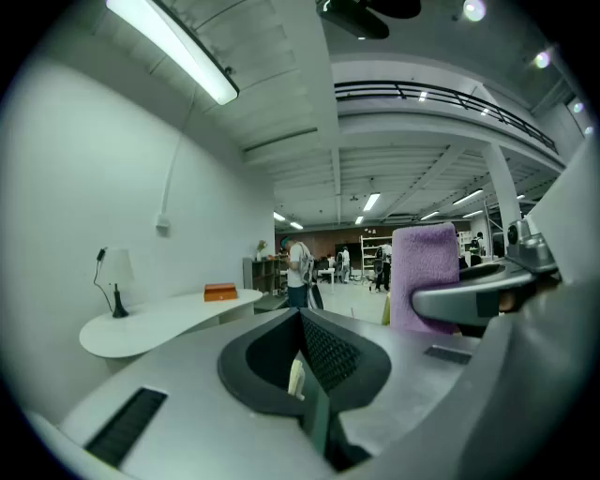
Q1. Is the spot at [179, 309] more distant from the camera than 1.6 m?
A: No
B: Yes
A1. A

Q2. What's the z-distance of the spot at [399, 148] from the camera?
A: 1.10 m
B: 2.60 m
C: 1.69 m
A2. C

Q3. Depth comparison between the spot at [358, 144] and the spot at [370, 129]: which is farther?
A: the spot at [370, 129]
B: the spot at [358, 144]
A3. B

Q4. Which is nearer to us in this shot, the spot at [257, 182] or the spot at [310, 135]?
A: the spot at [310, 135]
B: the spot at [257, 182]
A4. A

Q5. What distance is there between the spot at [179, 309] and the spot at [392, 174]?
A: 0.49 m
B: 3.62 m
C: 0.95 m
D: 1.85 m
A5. B

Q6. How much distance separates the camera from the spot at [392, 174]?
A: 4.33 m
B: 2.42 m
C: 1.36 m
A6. B

